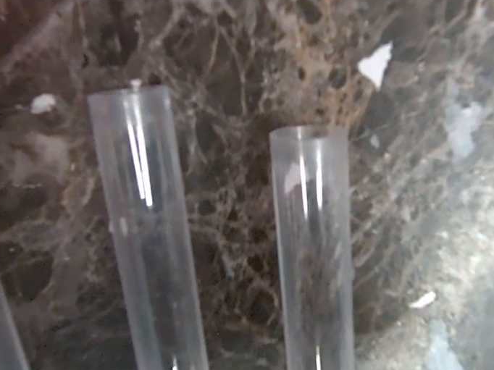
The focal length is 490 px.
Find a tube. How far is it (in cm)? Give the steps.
Position in the image: (306, 150)
Edges: (288, 368), (353, 363)
Span in the image = sqrt((353 - 288)^2 + (368 - 363)^2) = 65 px
Physical span: about 1.5 cm
Distance = focal length * physical span / span in the image = 490 * 1.5 / 65 = 11.3 cm
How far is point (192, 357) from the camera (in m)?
0.115
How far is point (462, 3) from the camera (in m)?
0.097
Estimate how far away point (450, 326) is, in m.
0.111
